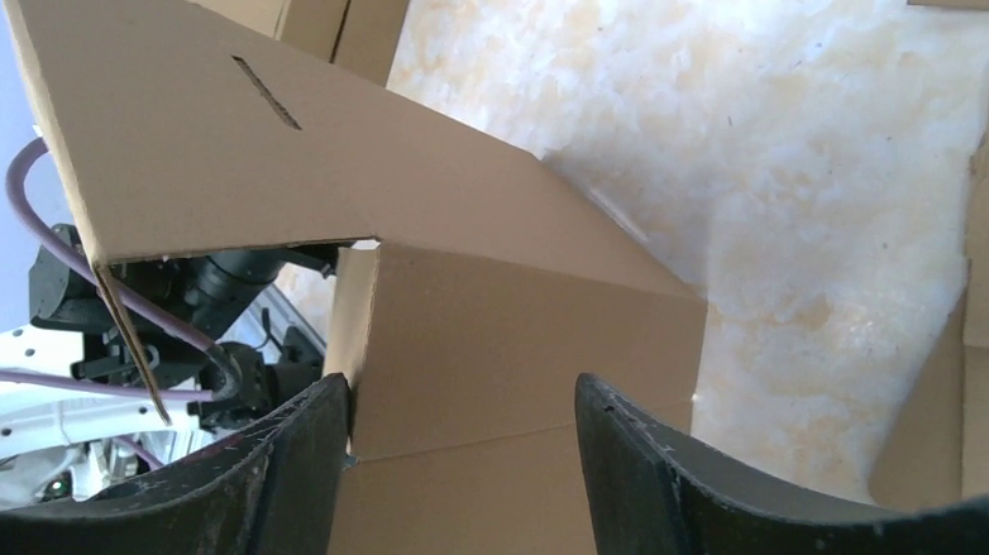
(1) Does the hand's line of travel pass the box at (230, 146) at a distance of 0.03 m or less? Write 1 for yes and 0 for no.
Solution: 0
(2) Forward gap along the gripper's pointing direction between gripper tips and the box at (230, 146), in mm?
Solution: 43 mm.
